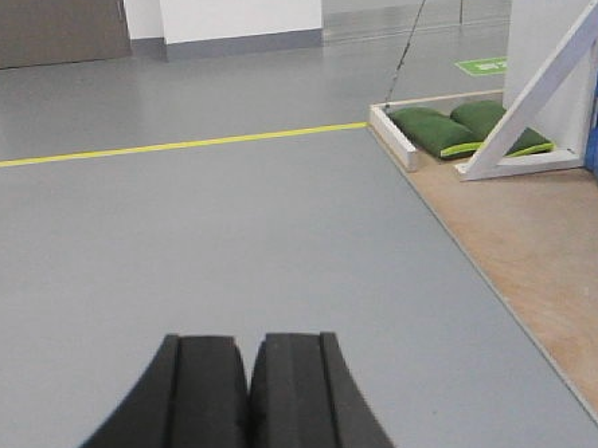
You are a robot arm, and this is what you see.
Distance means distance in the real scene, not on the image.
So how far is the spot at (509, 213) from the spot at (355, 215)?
Roughly 0.44 m in a straight line.
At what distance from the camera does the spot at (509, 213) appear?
Its depth is about 1.96 m.
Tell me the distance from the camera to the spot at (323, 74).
About 3.41 m.
